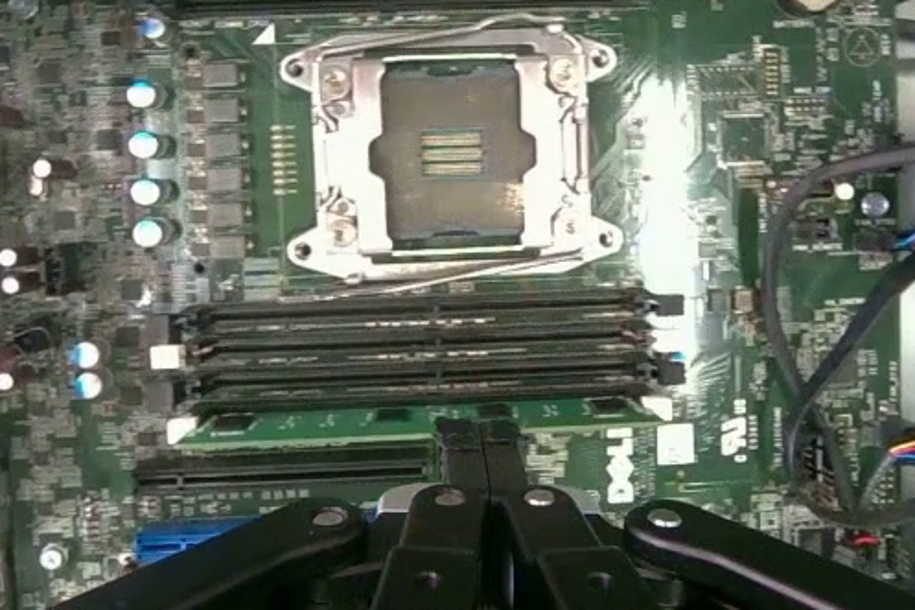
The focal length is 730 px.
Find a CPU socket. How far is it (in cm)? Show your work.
Position in the image: (448, 129)
Endpoints: (313, 153), (588, 141)
Size in the image = √((588 - 313)² + (153 - 141)²) = 275 px
True size ≈ 8.4 cm
Depth = focal length · true size / size in the image = 730 · 8.4 / 275 = 22.3 cm
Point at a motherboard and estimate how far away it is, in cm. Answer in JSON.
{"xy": [306, 164], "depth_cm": 22.4}
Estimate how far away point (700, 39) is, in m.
0.227
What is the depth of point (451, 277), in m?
0.224
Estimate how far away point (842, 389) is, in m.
0.230
